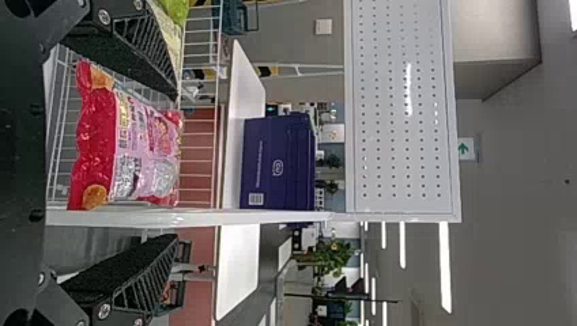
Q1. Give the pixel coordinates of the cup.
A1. cup not found

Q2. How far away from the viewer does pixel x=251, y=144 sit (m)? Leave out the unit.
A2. 1.44

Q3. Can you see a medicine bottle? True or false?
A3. false

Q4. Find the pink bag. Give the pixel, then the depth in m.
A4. x=123, y=154, 0.36 m

